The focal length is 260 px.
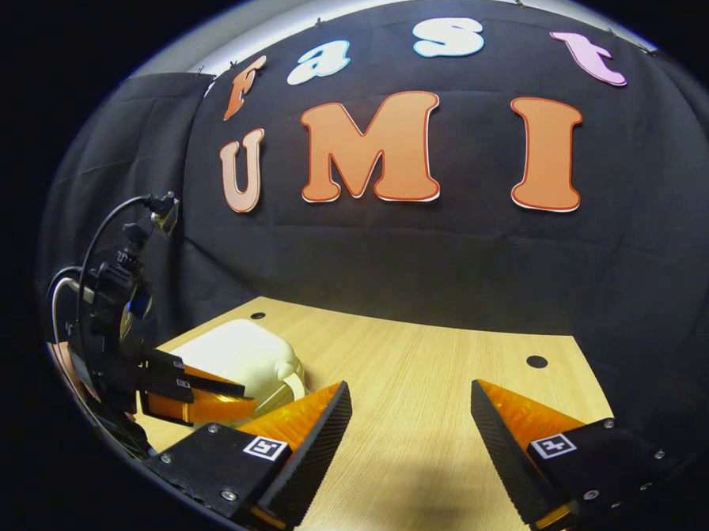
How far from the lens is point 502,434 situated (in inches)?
2.72

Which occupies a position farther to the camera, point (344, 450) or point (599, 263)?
point (599, 263)

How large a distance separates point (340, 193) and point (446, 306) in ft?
1.39

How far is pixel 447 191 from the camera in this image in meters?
0.50

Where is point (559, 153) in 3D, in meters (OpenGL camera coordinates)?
(0.396, 0.276, -0.347)

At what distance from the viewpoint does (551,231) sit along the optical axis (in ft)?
1.37

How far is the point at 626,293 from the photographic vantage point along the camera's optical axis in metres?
0.34

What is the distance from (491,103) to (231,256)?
3.264ft

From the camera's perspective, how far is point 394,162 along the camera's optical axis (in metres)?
0.52

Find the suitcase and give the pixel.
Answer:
[247, 356]

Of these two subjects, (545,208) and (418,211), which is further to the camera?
(418,211)

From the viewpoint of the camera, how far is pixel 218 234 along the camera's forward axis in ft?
3.02

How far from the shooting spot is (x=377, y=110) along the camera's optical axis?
0.49 metres

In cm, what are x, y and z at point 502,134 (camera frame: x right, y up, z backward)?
(28.1, 31.6, -39.4)

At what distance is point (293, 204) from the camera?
0.70 m

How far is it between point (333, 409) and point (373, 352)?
0.49m

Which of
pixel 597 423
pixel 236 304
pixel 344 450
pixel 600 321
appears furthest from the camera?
pixel 236 304

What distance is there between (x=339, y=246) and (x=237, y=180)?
48.2 cm
